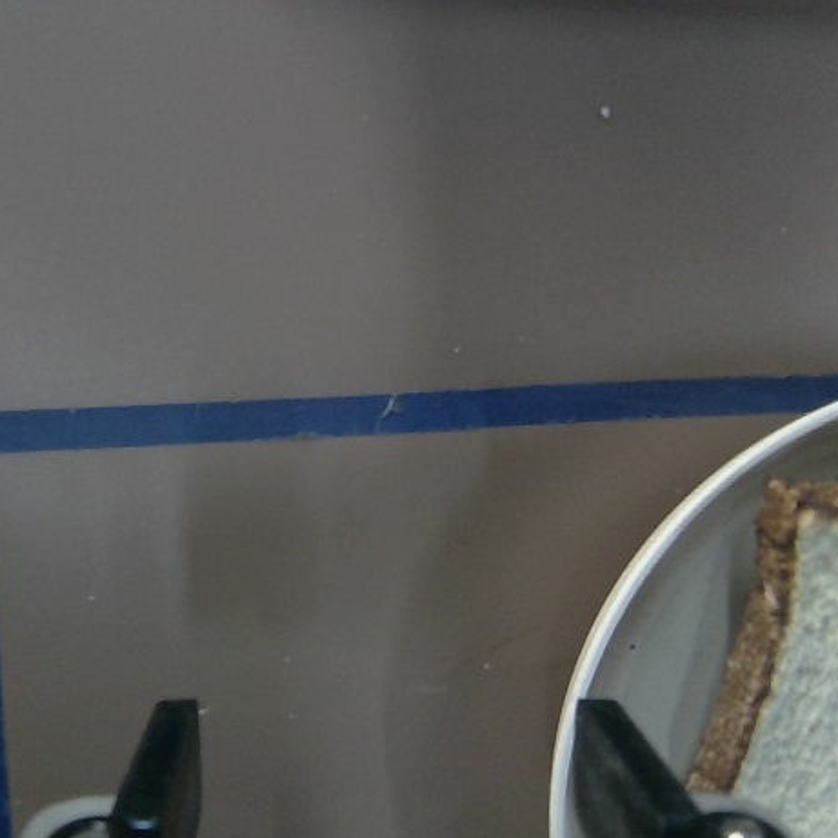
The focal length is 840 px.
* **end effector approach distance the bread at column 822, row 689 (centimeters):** 2.7
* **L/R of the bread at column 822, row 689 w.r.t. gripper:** right
